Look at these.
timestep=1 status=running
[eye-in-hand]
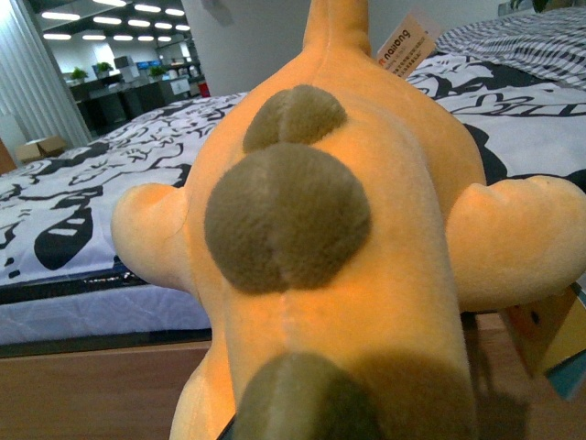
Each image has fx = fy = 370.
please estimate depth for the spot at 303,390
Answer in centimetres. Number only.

8.3

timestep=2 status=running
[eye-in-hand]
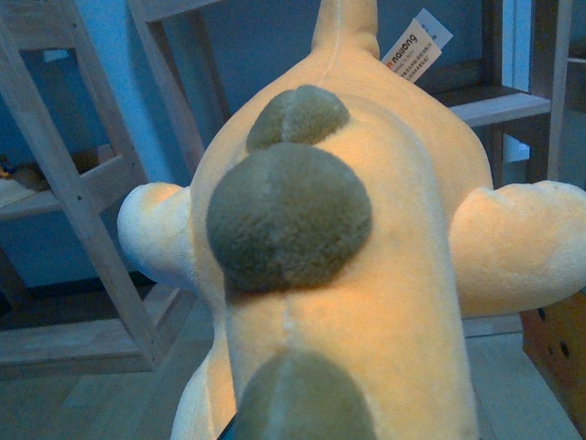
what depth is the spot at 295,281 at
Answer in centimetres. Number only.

6.1

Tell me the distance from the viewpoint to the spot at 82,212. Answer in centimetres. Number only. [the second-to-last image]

41.9

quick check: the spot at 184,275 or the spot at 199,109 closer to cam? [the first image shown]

spot at 184,275

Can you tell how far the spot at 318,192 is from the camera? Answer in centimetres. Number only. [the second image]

6.1

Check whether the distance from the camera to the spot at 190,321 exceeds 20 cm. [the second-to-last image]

Yes

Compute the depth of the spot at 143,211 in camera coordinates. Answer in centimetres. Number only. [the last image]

15.2

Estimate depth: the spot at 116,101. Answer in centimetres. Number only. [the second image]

88.9

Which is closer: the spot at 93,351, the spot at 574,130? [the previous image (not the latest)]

spot at 574,130

